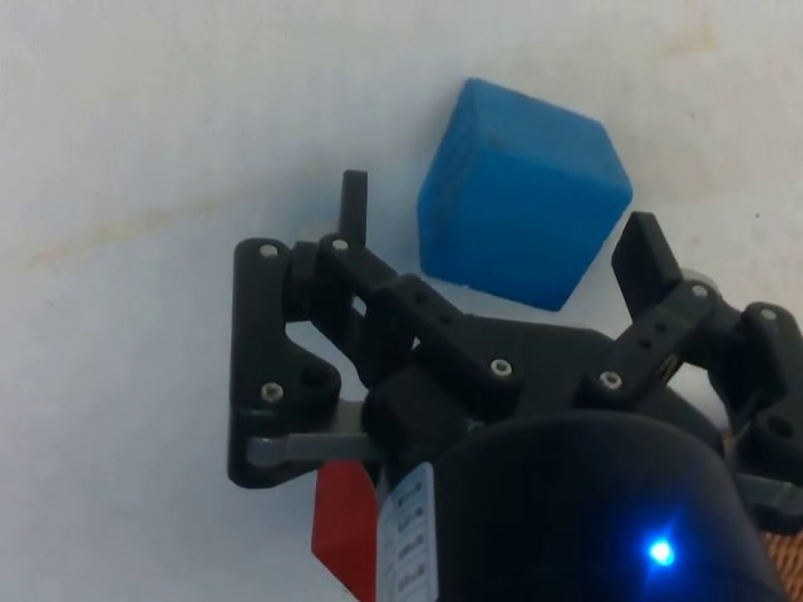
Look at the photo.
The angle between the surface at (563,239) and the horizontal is 1°.
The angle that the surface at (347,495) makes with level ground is 89°.
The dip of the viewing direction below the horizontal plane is 54°.
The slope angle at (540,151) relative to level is 87°.
